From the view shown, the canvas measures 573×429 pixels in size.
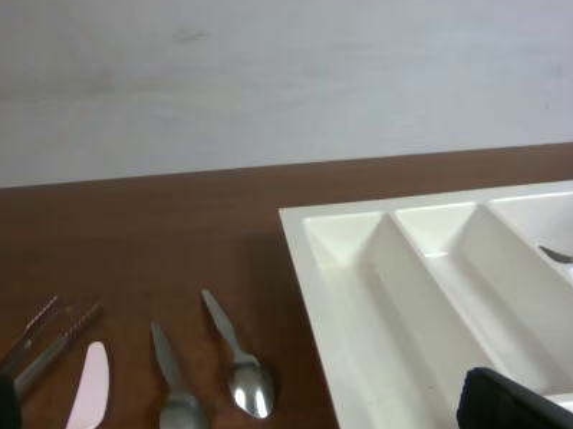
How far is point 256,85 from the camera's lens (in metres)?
0.575

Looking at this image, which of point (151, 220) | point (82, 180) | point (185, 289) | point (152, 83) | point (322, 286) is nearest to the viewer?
point (322, 286)

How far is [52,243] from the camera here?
0.466m

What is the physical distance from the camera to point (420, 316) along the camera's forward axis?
33.6cm

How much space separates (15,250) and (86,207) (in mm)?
102

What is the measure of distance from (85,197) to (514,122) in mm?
562

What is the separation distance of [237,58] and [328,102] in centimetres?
12.5

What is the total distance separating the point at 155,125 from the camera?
57.9 cm

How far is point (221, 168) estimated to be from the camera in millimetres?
617

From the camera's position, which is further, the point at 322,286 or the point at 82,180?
the point at 82,180

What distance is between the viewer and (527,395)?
0.082m

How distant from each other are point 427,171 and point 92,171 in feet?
1.398

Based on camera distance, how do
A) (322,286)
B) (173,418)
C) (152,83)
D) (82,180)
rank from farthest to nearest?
(82,180)
(152,83)
(322,286)
(173,418)

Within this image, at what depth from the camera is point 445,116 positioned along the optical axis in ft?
2.056

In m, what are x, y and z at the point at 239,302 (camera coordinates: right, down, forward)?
(-0.040, 0.072, 0.381)

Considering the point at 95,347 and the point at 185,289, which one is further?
the point at 185,289

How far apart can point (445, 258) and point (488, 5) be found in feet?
1.086

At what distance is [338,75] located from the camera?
58.4cm

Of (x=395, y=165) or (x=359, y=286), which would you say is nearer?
(x=359, y=286)

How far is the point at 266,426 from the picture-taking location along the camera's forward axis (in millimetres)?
277

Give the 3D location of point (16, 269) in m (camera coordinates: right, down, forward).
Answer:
(-0.261, 0.053, 0.425)

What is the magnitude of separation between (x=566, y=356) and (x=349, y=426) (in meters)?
0.175

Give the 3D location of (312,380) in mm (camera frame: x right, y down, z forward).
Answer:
(17, 111, 309)
